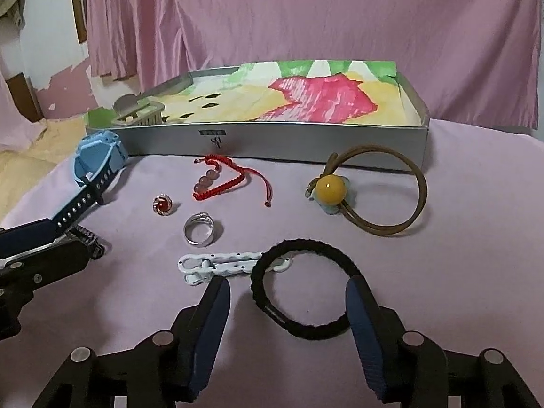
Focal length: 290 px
For the white clip to get to the yellow bead, it must be dragged across the image to the right.
The yellow bead is the target; the vertical direction the white clip needs to travel in the image is up.
